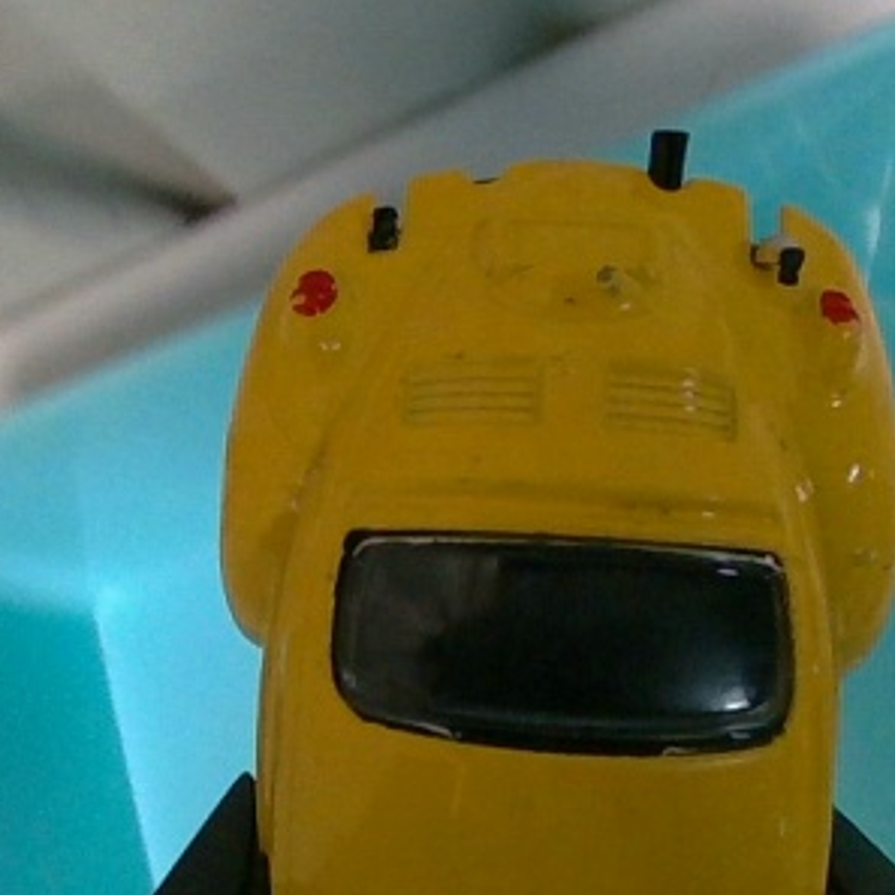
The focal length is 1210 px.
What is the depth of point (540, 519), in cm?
7.0
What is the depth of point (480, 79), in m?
0.30
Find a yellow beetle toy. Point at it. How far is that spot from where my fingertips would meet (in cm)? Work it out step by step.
Where the fingertips would meet: at (493, 789), depth ≈ 10.2 cm
Yellow beetle toy: at (546, 703), depth ≈ 6.9 cm
Forward = object depth − fingertip depth = 6.9 − 10.2 = -3.3 cm
Right of the fingertips ≈ 0.0 cm
Down from the fingertips ≈ -1.2 cm
Straight-line distance = √(forward² + right² + down²) = √((-3.3)² + 0.0² + (-1.2)²) = 3.5 cm
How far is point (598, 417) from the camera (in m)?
0.07
